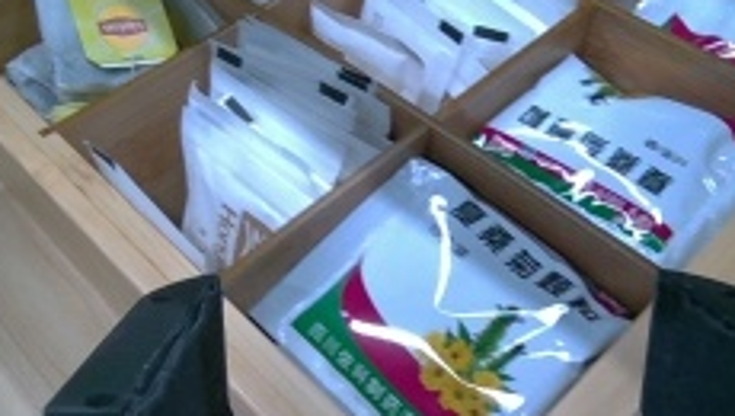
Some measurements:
**Say the depth of the spot at pixel (672,260). Tell me briefly.**
Somewhere near 159 millimeters.

**how far is the flower-print sachet at (442,308) from the spot at pixel (611,414) in real life
Tell me briefly.**
Just about 42 millimeters.

**What is the distance between the camera and the flower-print sachet at (442,308)? Tell me briefly.**
Looks like 150 millimeters.

**I'm checking: the spot at pixel (557,168) further than 83 millimeters from the camera?**
Yes.

**Tell me how far into the scene the spot at pixel (723,302) sits, measured from the camera. Tell me briefly.**
Its depth is about 83 millimeters.

**Find the distance between the spot at pixel (116,56) and the camera. Tell me briefly.**
216 millimeters from the camera.

**Estimate the distance between the camera and the spot at pixel (349,27). Tell me briefly.**
It's about 212 millimeters away.

**How far is the spot at pixel (557,168) located from the spot at pixel (723,302)? Tell me briefly.**
The distance is about 96 millimeters.

